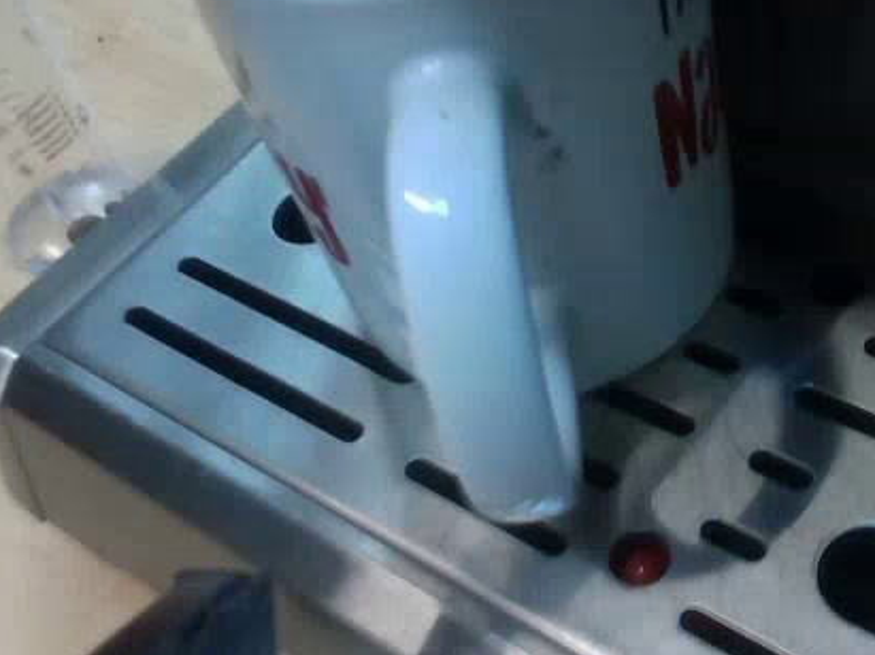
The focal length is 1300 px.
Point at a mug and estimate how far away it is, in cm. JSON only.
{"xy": [503, 132], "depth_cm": 17.3}
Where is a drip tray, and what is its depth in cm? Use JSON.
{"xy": [141, 441], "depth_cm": 25.4}
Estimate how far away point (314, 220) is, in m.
0.221
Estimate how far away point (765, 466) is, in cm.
23.2
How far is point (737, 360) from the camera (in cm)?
24.5
